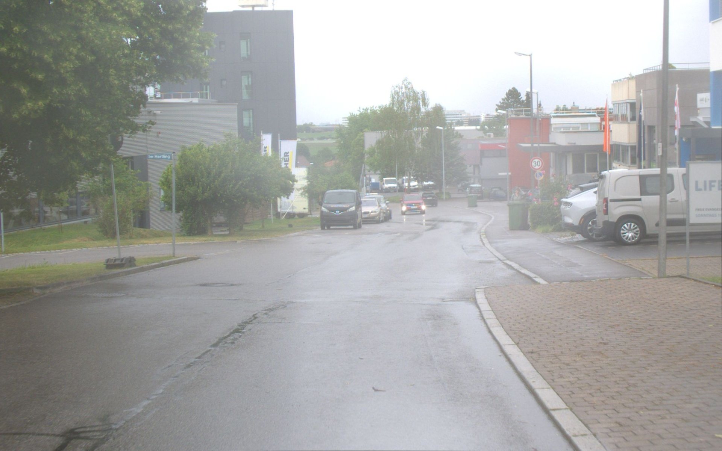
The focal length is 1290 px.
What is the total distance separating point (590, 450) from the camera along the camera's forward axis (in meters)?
7.77

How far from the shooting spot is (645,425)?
841 cm

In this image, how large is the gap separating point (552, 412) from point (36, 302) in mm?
11163

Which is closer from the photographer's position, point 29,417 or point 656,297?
point 29,417

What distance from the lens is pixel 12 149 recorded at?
23.8 meters

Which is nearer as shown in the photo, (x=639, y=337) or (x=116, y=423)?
(x=116, y=423)

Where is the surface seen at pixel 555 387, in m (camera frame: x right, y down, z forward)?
(1.56, 1.31, 10.23)

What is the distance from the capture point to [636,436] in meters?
8.03

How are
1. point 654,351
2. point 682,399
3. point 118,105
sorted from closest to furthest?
point 682,399 < point 654,351 < point 118,105

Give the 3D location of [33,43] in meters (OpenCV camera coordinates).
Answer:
(-4.33, -2.35, 17.15)

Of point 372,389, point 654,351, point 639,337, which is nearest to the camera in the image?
point 372,389

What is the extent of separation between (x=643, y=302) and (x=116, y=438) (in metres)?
10.2

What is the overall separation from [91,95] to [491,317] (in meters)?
6.97

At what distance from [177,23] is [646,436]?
15.1m

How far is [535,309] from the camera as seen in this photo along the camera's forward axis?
55.6ft

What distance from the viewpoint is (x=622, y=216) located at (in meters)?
30.4

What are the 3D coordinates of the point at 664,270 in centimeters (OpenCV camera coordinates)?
(562, 89, 2368)

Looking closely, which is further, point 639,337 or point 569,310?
point 569,310

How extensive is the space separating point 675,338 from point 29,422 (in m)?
6.78

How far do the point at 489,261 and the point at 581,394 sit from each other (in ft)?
62.8

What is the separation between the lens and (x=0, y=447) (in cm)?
777

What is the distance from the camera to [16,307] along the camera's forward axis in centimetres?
1800

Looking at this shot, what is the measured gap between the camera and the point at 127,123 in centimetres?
2202
